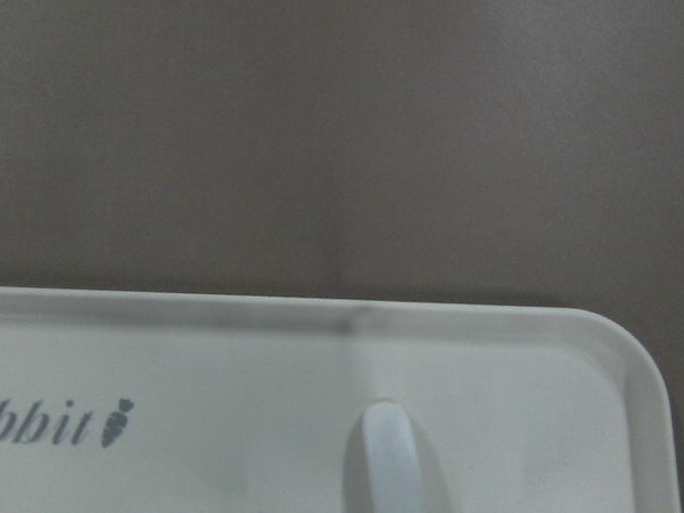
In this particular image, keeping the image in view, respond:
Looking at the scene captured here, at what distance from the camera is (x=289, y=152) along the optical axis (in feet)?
0.716

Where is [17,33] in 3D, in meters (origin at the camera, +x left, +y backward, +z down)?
(0.138, -0.227, -0.095)

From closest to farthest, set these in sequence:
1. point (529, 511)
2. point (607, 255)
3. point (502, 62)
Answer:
point (529, 511) < point (607, 255) < point (502, 62)

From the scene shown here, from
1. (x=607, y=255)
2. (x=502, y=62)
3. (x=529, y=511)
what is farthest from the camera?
(x=502, y=62)

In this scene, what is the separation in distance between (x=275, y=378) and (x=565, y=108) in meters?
0.165

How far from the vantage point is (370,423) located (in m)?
0.191

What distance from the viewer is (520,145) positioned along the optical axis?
0.223 metres

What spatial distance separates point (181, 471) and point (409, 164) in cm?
14.4

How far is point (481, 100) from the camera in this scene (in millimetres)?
228

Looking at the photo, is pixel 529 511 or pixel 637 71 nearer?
pixel 529 511

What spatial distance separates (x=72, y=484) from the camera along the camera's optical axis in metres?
0.181

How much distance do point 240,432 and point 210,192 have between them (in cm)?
9.2

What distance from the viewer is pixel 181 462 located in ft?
0.607

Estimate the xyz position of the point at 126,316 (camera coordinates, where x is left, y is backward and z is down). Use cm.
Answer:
(7.9, -19.5, 2.2)

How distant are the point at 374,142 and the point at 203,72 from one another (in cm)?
7.8

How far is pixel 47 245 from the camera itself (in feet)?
0.669

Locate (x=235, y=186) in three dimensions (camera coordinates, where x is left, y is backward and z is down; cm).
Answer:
(4.3, -21.3, -2.8)

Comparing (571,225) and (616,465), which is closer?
(616,465)

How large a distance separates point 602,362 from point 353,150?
126mm

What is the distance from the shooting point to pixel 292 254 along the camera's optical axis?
20.7 cm

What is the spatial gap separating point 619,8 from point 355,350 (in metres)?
0.198

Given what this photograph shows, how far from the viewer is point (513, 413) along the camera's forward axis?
194mm

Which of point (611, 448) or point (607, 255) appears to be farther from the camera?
point (607, 255)
